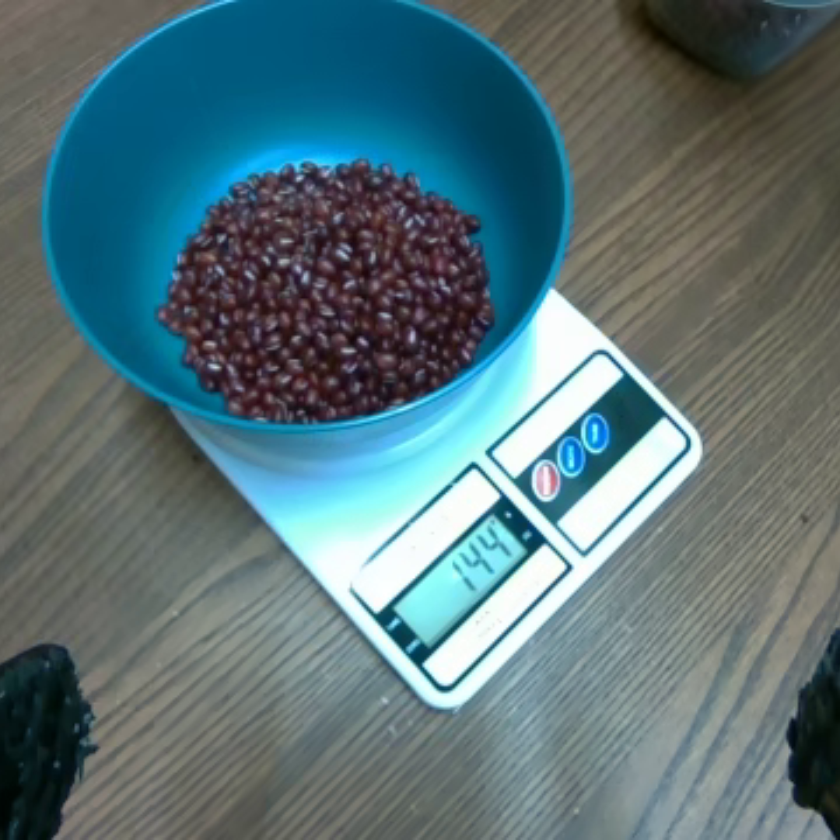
Query: What lateral offset separates the display near <477, 563> from the gripper's fingertips? Tell me briefly.
Result: Close to 0.8 centimeters to the right.
Query: Move the jaws to point at the blue bowl near <274, 82>: how far each way? Answer in a sentence.
Result: Shift 7.0 centimeters to the left and 6.2 centimeters up.
Query: How far ahead along the tool axis is the white scale near <449, 523> from the TCP? Tell me briefly.
Result: Around 17.4 centimeters forward.
Query: How far ahead of your fingertips is the blue bowl near <274, 82>, counting only the way the gripper faces? Tell me briefly.
Result: Looks like 25.0 centimeters.
Query: how far ahead along the gripper direction is the display near <477, 563>
Tell me briefly.
Result: 16.6 centimeters.
